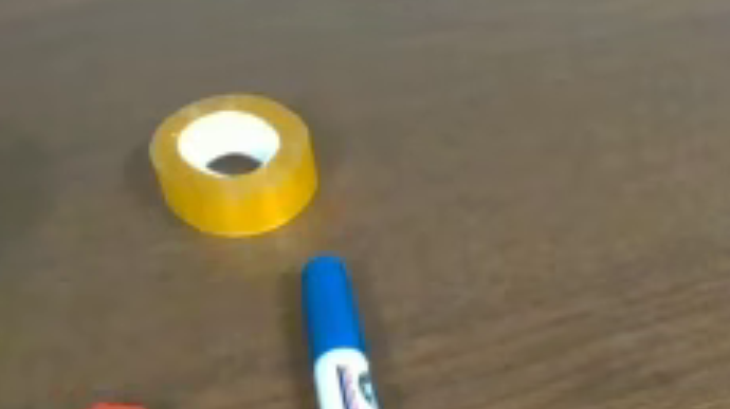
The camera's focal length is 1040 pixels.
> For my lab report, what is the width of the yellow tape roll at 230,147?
5.0 centimeters
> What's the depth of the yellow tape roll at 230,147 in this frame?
36.5 centimeters
